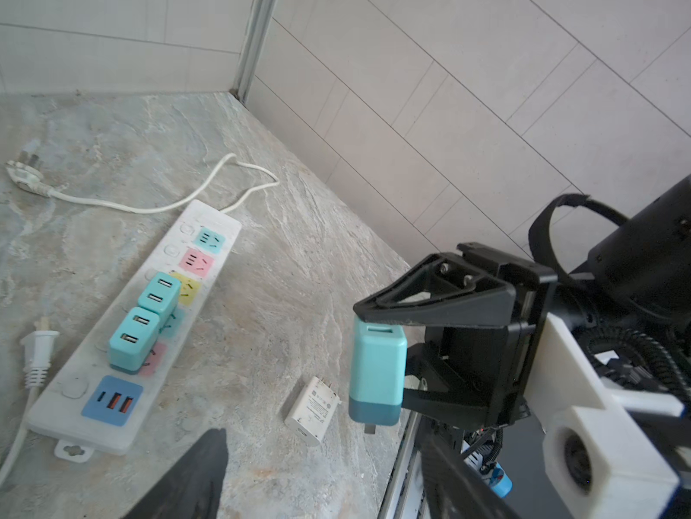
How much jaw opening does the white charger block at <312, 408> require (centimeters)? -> The white charger block at <312, 408>: about 5 centimeters.
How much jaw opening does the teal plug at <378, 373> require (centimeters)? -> The teal plug at <378, 373>: about 3 centimeters.
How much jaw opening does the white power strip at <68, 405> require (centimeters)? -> The white power strip at <68, 405>: about 8 centimeters.
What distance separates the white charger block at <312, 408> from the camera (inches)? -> Somewhere near 13 inches.
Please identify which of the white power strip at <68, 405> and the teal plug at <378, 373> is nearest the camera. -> The teal plug is closer to the camera.
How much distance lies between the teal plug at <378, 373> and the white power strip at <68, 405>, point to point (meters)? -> Roughly 0.26 meters.
